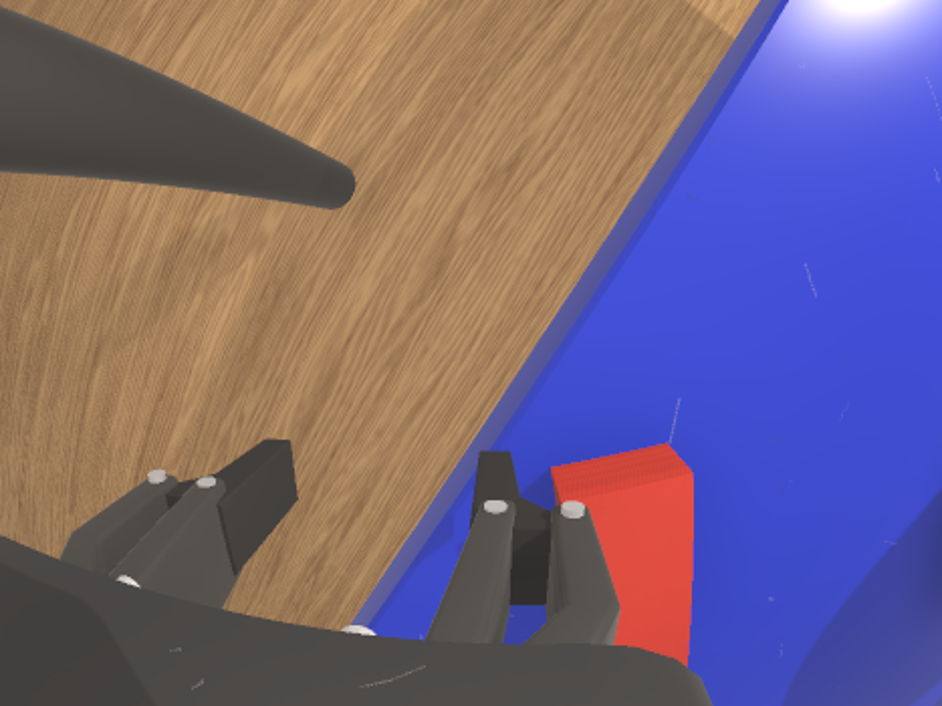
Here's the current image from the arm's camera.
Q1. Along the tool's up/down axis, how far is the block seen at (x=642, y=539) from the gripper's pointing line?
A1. 0.017 meters down.

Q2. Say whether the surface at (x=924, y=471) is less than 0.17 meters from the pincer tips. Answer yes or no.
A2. No.

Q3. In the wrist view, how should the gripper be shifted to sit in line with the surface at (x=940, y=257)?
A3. 0.199 meters right / 0.069 meters up.

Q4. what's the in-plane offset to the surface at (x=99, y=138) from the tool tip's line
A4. 0.215 meters left / 0.149 meters up.

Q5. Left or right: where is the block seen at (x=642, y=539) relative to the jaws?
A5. Right.

